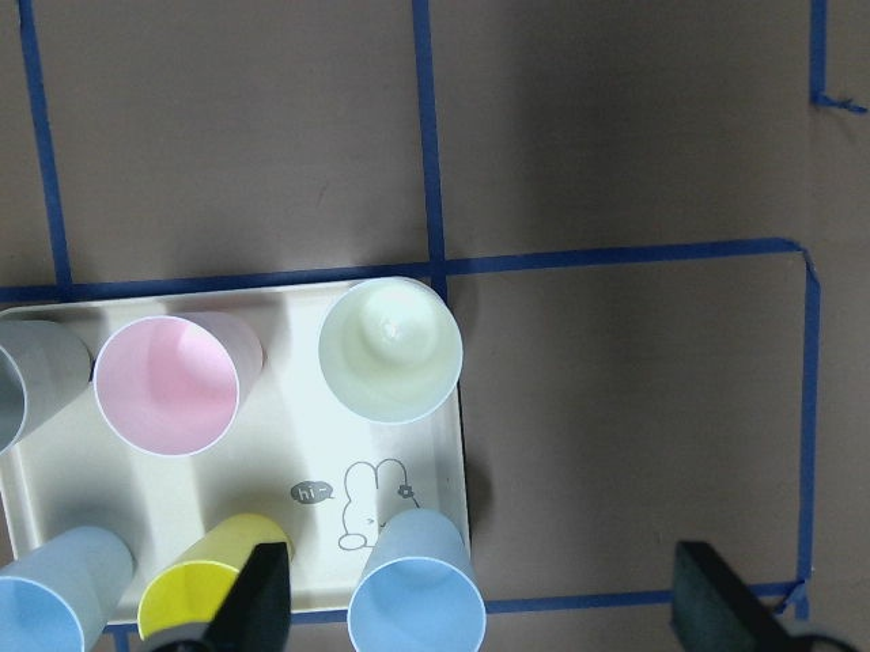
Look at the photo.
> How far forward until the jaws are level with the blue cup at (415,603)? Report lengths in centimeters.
23.7 centimeters.
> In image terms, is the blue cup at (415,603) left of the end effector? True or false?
True.
